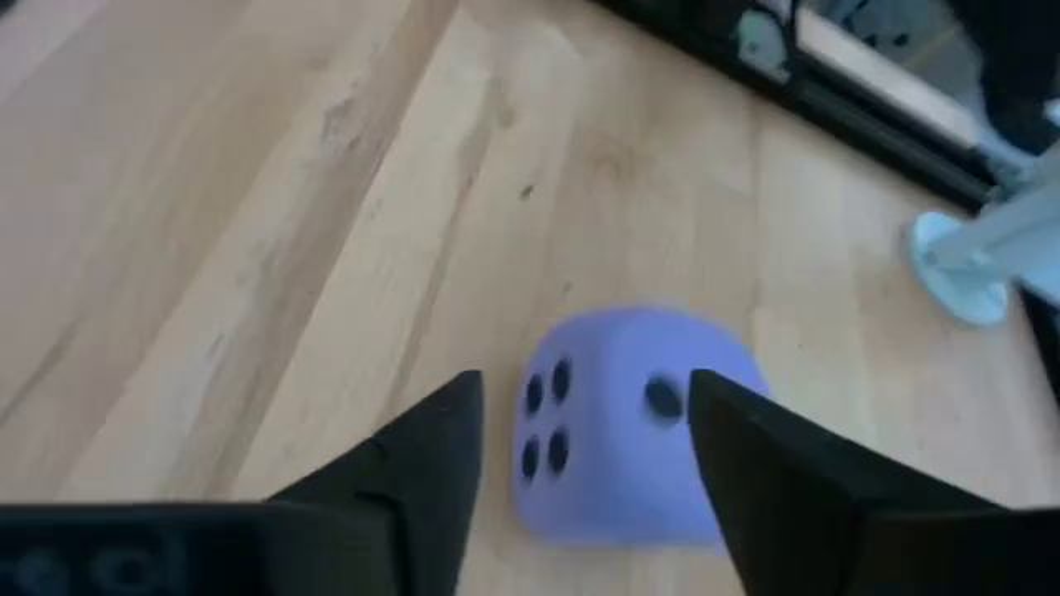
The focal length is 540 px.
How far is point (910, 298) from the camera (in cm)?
40.2
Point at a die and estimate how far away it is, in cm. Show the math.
Position in the image: (638, 434)
Opposite edges: (638, 544), (645, 308)
Span in pixels = √((645 - 638)² + (544 - 308)²) = 236 px
Actual span ≈ 7.6 cm
Depth = focal length × actual span / span in pixels = 540 × 7.6 / 236 = 17.4 cm
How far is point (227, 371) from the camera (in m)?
0.200
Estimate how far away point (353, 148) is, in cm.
26.2
